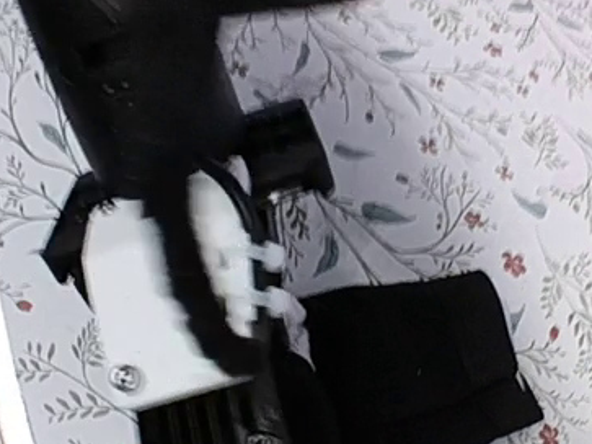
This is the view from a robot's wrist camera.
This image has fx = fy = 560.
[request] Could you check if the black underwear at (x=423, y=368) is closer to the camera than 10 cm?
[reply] nope
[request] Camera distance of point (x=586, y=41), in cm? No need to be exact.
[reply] Roughly 46 cm.
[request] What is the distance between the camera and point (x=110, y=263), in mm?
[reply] That's 145 mm.
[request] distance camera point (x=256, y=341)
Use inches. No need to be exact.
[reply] Roughly 5 in from the viewpoint.
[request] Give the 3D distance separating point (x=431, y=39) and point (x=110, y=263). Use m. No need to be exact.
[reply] 0.34 m
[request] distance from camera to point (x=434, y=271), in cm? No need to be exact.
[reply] It's about 30 cm away.
